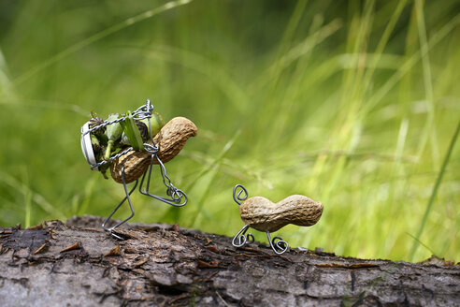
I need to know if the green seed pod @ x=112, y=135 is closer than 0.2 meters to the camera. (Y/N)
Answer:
N
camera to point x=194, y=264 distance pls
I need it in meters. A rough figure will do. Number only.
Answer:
0.28
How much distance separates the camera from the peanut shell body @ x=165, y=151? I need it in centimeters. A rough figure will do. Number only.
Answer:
31
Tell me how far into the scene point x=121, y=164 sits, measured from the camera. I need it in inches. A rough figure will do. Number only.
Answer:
12
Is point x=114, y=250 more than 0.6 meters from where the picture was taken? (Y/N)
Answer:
N
